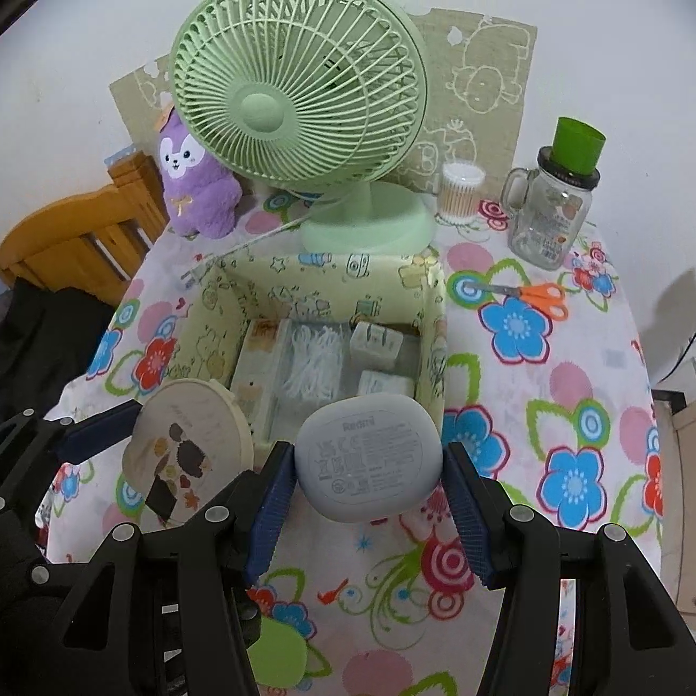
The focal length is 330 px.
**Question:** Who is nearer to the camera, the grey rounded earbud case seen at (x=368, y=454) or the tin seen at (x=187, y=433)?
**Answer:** The grey rounded earbud case, it seems.

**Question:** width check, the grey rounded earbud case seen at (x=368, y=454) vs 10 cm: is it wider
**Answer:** no

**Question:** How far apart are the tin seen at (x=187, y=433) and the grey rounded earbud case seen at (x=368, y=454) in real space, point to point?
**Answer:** It's about 92 mm.

